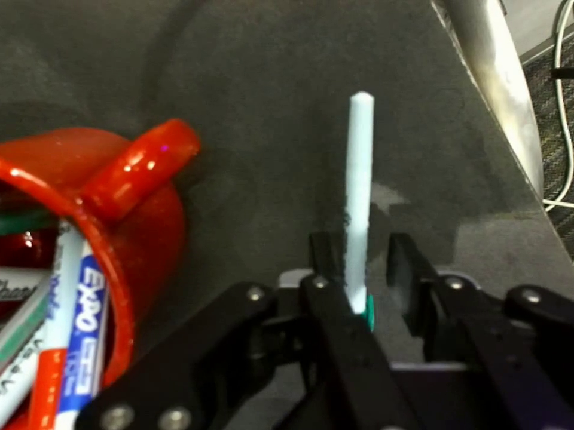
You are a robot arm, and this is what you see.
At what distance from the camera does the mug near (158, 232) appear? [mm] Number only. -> 156
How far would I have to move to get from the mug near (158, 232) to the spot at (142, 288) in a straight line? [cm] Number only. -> 2.6
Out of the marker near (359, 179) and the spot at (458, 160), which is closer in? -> marker near (359, 179)
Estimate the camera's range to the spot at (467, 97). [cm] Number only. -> 17.8
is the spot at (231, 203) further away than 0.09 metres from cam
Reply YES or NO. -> YES.
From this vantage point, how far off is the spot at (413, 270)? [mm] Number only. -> 146
